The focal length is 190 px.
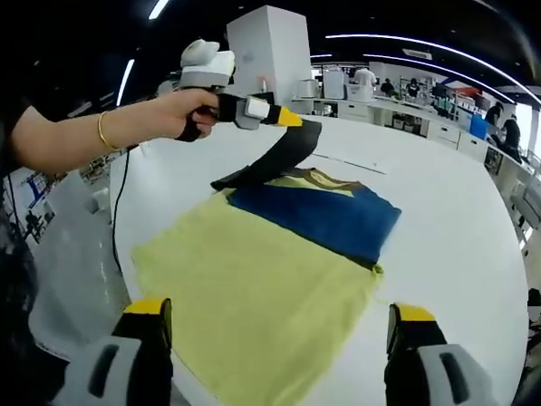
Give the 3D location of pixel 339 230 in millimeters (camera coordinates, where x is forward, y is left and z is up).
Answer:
(276, -105, -41)

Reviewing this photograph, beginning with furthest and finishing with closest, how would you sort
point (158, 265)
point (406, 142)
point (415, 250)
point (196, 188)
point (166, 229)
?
point (406, 142), point (196, 188), point (166, 229), point (158, 265), point (415, 250)

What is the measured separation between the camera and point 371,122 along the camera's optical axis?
210.1 centimetres

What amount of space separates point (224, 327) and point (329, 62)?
22.640 feet

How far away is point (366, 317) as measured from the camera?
166 mm

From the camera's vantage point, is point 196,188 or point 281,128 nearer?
point 196,188

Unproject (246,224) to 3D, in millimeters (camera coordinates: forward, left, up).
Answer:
(321, 40, -36)

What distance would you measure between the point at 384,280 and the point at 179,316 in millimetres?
264

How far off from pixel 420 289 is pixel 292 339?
17.5cm

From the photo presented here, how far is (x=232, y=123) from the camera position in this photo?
3.734ft

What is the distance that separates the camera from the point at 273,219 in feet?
1.048

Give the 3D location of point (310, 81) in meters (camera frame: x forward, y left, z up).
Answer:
(2.218, -0.530, 1.690)

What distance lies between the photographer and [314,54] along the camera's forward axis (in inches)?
191.62

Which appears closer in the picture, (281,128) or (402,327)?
(402,327)

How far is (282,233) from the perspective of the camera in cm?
29.3

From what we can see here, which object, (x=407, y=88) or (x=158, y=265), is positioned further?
(x=407, y=88)

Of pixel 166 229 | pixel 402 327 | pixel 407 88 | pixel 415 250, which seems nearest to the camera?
pixel 402 327

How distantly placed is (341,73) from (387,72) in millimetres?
4361

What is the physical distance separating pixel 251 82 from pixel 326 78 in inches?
48.84

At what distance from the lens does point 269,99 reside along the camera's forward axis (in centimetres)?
253.7

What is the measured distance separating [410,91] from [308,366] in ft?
20.156

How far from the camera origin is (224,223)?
33.0cm

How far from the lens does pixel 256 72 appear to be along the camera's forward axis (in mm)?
2481
